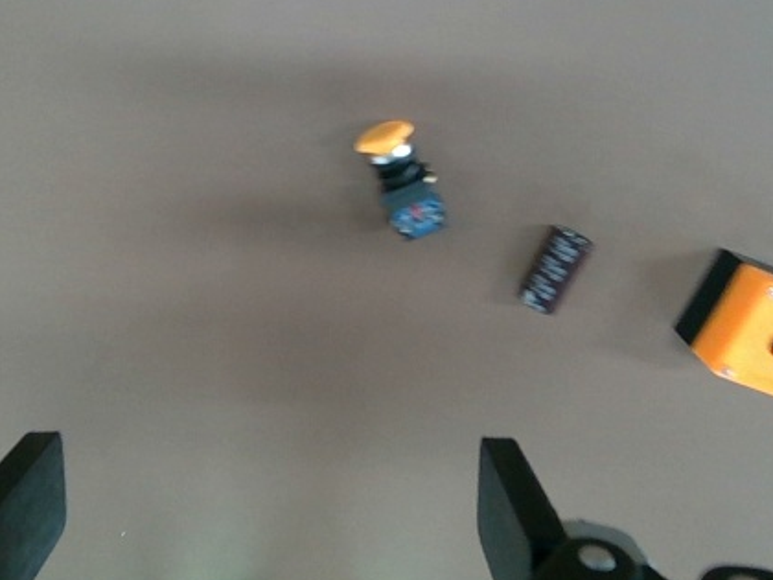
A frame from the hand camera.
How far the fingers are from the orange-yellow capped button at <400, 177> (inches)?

About 13.5in straight-line.

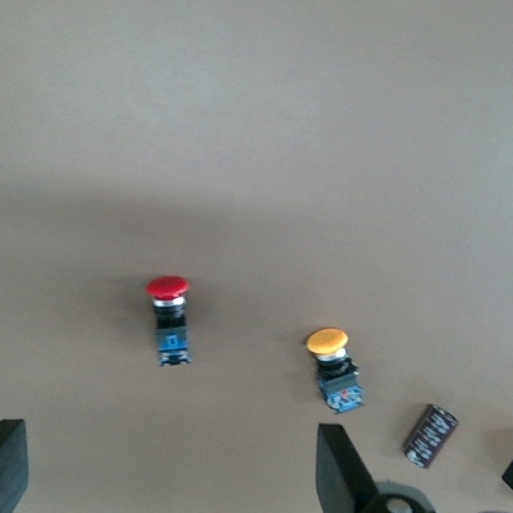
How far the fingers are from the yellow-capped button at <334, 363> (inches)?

About 13.8in straight-line.

